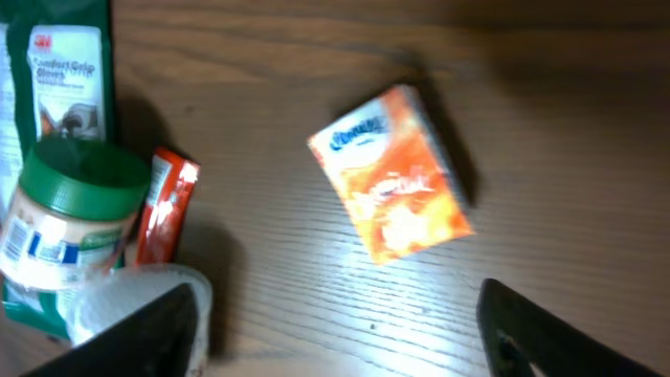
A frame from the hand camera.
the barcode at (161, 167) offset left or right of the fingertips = Left: 4.5 inches
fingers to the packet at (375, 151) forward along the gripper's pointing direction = 2.9 inches
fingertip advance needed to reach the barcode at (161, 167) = 5.5 inches
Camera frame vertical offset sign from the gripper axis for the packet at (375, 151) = Up
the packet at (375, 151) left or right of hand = Right
